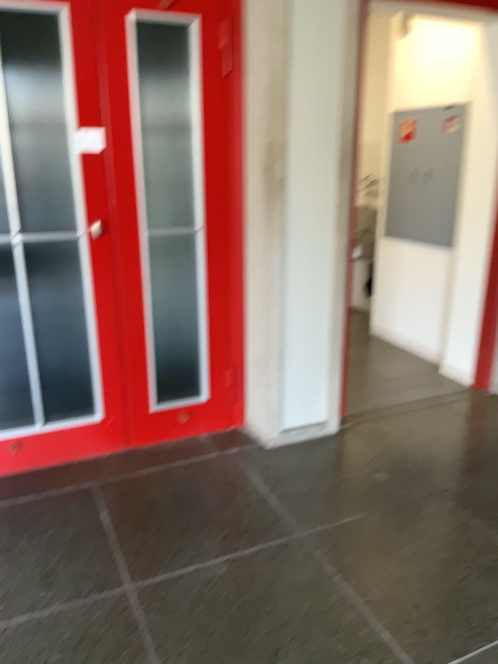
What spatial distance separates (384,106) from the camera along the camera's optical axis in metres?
4.63

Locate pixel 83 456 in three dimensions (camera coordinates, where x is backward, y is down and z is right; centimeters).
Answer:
(-269, 61, -81)

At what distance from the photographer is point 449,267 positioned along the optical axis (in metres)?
3.71

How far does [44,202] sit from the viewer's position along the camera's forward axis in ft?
7.71

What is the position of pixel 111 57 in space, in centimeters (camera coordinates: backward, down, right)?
(-225, -110, -56)

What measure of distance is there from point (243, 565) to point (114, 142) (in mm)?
1764

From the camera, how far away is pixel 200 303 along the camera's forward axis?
2.72 m

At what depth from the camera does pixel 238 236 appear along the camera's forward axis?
2.69 meters

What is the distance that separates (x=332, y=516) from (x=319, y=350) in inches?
33.9

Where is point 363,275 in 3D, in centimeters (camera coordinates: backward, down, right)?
(-475, -47, 96)

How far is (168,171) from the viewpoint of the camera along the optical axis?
256 cm

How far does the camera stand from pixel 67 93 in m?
2.23

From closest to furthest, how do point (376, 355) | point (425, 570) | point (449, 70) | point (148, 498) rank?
point (425, 570) < point (148, 498) < point (449, 70) < point (376, 355)

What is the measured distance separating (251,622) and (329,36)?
2.28 metres

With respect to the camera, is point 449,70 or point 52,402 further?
point 449,70

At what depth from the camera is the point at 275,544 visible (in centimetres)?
209

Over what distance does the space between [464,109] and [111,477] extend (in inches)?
117

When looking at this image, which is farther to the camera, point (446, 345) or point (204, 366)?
point (446, 345)

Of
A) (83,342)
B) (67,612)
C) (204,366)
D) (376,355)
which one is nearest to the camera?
(67,612)

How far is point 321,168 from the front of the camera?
8.34ft

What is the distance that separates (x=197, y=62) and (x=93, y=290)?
3.57ft

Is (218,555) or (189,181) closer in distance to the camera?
(218,555)

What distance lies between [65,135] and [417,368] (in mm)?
2678
